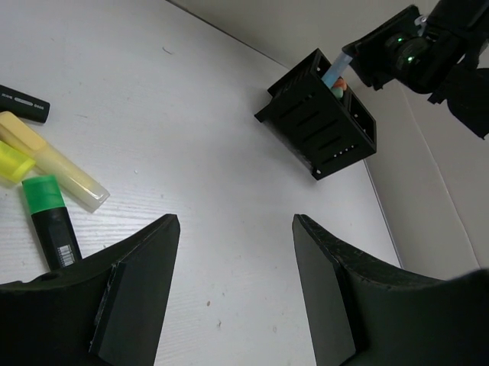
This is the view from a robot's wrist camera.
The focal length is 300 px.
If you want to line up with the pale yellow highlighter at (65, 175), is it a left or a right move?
left

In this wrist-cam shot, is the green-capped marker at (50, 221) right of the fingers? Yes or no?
no

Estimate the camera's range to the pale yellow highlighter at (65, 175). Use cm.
27.8

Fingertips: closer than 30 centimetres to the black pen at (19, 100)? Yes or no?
yes

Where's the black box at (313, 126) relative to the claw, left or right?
right

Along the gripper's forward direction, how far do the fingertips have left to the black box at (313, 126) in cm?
33.0

